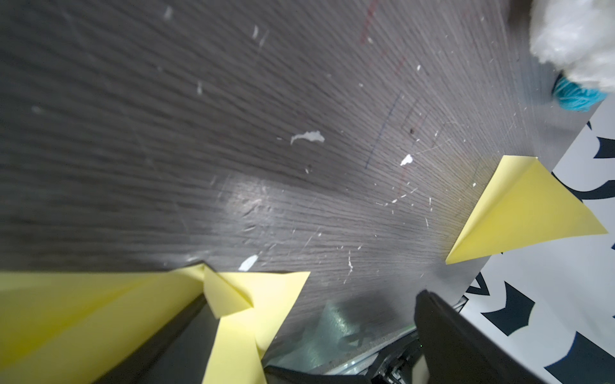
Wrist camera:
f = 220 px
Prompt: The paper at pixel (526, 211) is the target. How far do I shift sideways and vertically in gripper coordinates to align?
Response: 26.2 cm to the right, then 5.5 cm down

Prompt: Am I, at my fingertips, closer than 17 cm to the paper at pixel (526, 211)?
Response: No

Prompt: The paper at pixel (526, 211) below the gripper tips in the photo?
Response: No

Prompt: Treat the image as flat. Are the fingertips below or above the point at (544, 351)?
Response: Above

